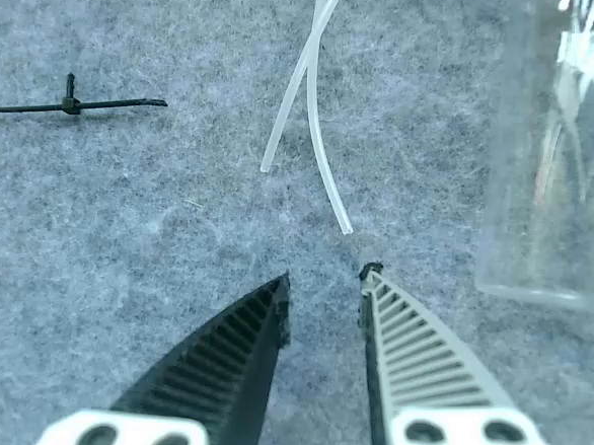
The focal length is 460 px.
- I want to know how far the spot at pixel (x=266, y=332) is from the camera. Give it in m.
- 0.110 m, roughly.
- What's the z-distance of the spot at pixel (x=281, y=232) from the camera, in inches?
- It's about 5.6 in away.
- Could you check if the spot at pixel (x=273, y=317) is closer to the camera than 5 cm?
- No
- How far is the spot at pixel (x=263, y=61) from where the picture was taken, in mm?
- I'd say 146 mm.
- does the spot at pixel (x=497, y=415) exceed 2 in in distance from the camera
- Yes
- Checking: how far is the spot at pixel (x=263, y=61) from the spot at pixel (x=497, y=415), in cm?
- Estimated: 11.8 cm.
